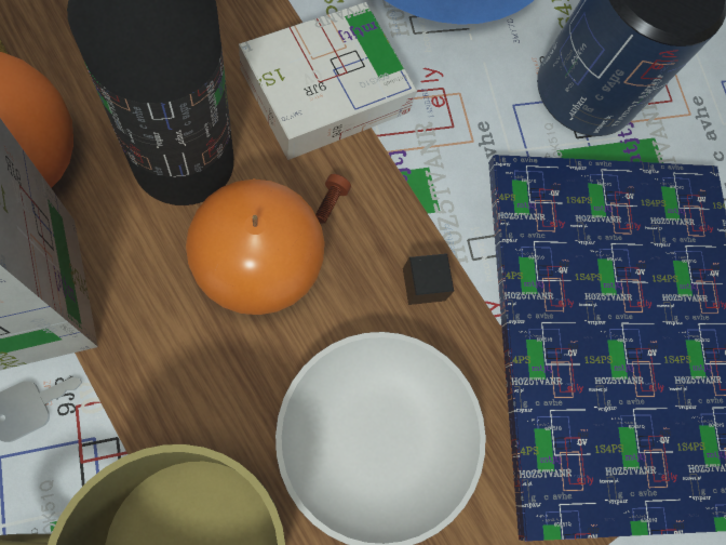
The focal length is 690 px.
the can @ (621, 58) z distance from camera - 0.39 meters
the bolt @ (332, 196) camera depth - 0.42 meters
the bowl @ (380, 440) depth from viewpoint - 0.39 meters
